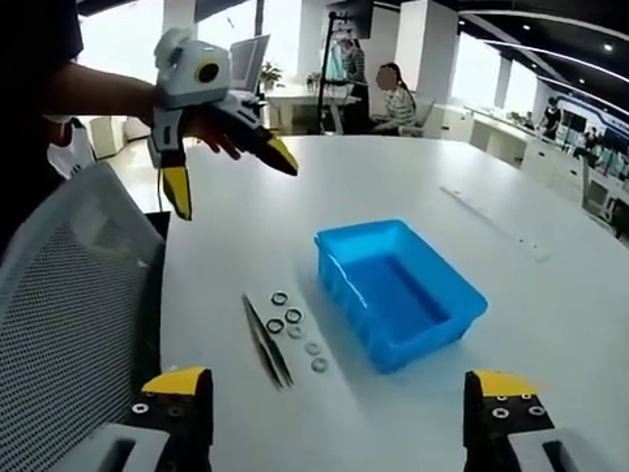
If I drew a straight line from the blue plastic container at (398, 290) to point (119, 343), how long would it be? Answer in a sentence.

The distance of the blue plastic container at (398, 290) from point (119, 343) is about 12.4 inches.

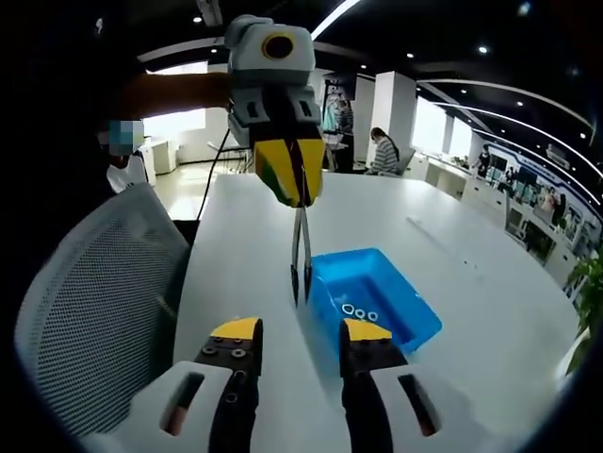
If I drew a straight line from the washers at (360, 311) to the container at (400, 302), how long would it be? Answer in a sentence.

The distance of the washers at (360, 311) from the container at (400, 302) is about 2.3 inches.

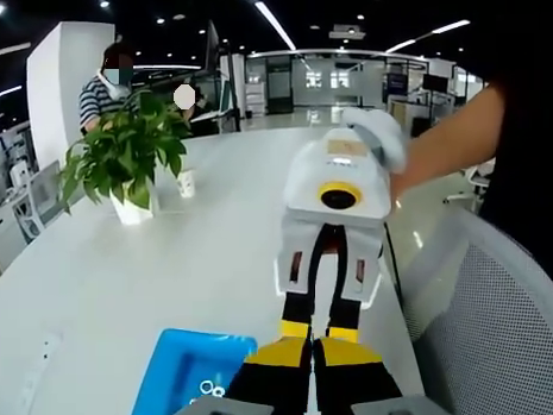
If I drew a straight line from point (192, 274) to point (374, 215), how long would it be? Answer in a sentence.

The distance of point (192, 274) from point (374, 215) is about 14.2 inches.

